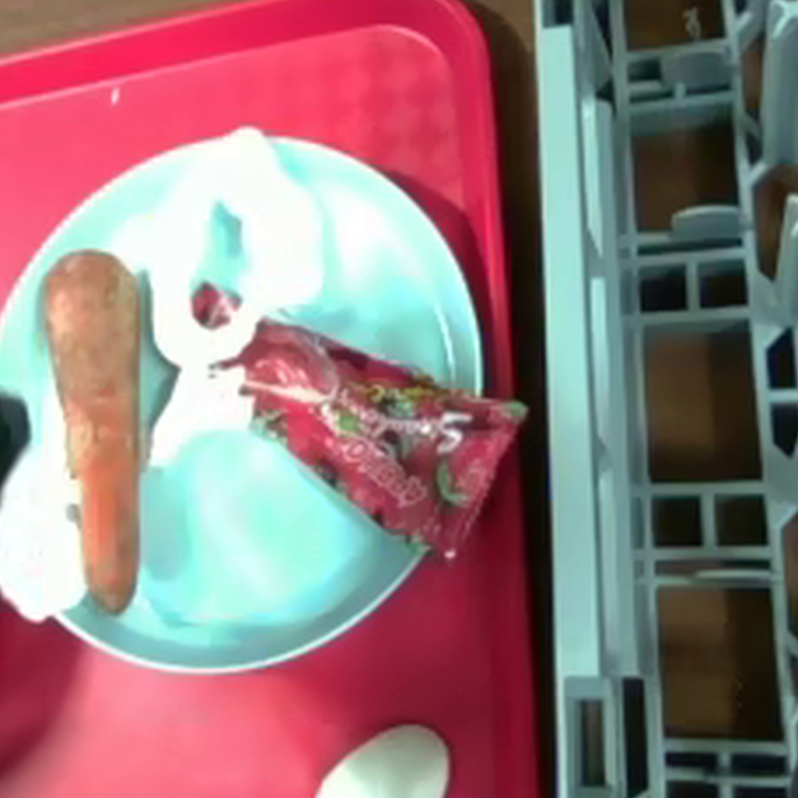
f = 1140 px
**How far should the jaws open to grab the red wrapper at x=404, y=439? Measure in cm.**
About 4.2 centimetres

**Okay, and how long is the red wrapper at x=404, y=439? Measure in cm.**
About 7.7 centimetres

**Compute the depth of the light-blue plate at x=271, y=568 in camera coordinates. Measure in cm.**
About 37.7 centimetres

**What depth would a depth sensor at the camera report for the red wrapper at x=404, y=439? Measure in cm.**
About 34.1 centimetres

